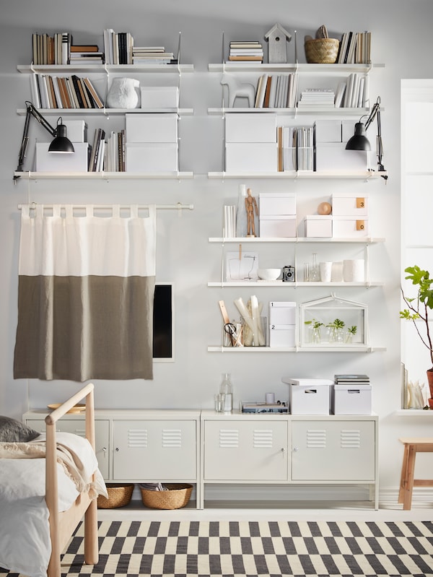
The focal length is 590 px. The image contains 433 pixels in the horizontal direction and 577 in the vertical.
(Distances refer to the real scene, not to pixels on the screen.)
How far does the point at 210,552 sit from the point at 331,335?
1533 millimetres

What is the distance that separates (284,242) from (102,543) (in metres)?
2.03

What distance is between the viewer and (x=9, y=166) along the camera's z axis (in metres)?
3.83

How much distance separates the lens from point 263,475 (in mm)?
3533

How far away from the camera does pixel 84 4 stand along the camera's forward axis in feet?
12.6

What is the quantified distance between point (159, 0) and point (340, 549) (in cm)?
343

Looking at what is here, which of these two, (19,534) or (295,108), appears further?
(295,108)

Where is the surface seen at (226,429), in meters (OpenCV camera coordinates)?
(0.06, 0.84, 3.55)

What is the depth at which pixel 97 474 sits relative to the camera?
8.83 ft

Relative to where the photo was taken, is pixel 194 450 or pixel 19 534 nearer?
pixel 19 534

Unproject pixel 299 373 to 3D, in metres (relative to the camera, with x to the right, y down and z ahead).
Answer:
(0.53, 0.55, 3.83)

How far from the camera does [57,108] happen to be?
3.75 meters

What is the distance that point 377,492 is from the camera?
3.54 m

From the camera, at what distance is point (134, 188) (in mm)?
3834

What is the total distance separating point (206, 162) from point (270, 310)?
104cm

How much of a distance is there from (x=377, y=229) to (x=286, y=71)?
1.16 m

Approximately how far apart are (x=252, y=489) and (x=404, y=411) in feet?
3.59

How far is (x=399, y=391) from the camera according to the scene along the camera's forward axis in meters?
3.81

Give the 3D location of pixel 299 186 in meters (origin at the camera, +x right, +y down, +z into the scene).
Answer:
(0.54, -0.66, 3.85)

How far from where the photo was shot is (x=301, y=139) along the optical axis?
375cm
